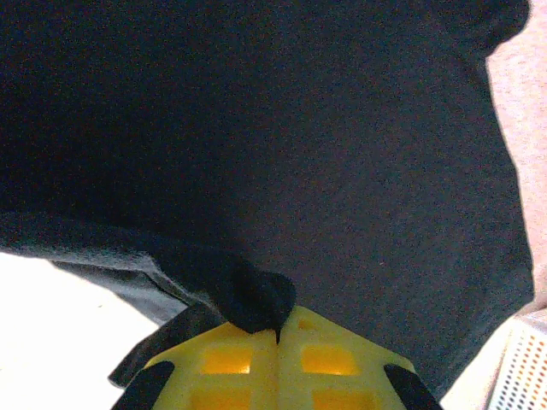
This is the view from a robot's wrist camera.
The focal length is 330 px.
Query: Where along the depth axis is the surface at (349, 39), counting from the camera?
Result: 27 centimetres.
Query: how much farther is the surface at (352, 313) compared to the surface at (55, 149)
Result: 16 centimetres.
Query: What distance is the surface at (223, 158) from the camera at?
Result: 24 centimetres.
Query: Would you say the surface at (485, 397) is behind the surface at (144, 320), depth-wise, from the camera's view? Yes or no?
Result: Yes.
